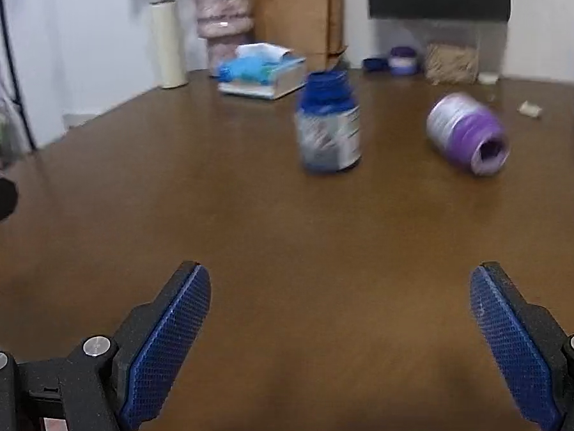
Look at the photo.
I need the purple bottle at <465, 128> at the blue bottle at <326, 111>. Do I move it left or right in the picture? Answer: Left.
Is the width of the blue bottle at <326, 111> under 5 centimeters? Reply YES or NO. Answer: NO.
